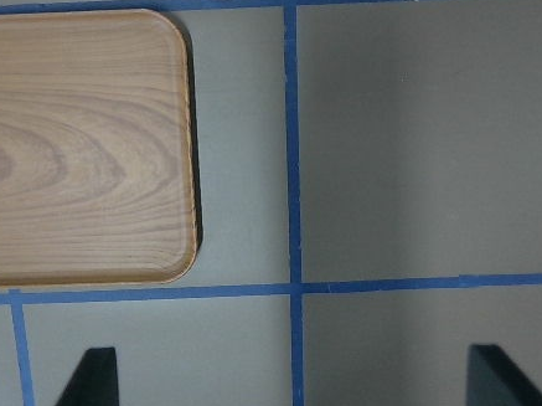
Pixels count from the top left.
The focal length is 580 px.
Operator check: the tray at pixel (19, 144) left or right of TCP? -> left
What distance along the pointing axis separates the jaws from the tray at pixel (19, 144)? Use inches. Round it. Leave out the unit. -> 12
